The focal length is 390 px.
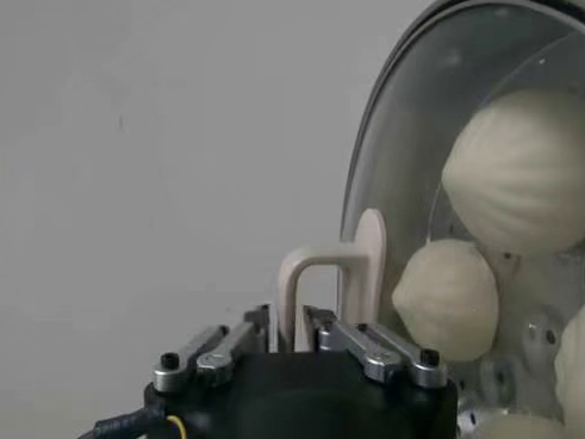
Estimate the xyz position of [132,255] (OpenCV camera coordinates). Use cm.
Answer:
(-19.8, 4.5, 47.0)

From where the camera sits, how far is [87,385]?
1.554 ft

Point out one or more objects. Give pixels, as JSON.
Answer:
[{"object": "clear glass cover", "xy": [408, 167]}]

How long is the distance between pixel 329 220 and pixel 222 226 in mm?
133

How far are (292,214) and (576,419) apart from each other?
0.374 metres

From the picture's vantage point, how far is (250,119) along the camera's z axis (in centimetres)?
47.3

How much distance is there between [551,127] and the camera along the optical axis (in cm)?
17.1

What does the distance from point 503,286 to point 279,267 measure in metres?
0.291

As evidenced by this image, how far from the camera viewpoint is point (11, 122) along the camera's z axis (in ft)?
1.475

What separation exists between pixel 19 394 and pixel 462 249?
540 millimetres

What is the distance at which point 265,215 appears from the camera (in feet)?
1.584

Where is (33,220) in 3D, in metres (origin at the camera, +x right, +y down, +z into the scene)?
(-0.318, 0.001, 0.458)

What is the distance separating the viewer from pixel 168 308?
47.8 centimetres

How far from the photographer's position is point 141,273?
473 millimetres

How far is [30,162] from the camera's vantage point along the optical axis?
45.4 centimetres

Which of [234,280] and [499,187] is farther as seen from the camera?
[234,280]

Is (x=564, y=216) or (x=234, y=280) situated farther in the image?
(x=234, y=280)

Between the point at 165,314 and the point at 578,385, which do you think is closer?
the point at 578,385
